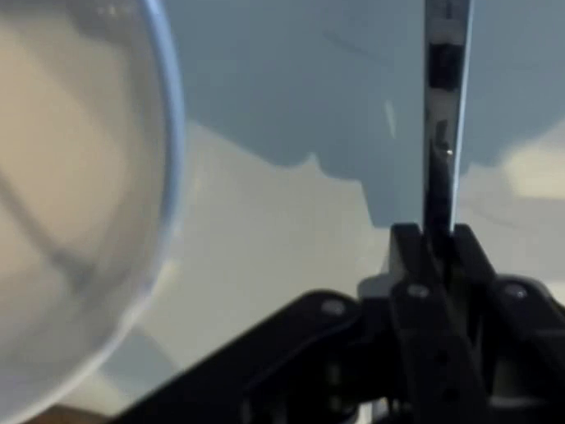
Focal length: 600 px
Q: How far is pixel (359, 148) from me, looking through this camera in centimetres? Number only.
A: 18
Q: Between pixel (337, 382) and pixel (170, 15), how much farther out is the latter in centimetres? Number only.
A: 4
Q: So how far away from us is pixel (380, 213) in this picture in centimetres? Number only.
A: 18
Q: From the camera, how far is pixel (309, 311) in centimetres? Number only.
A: 12
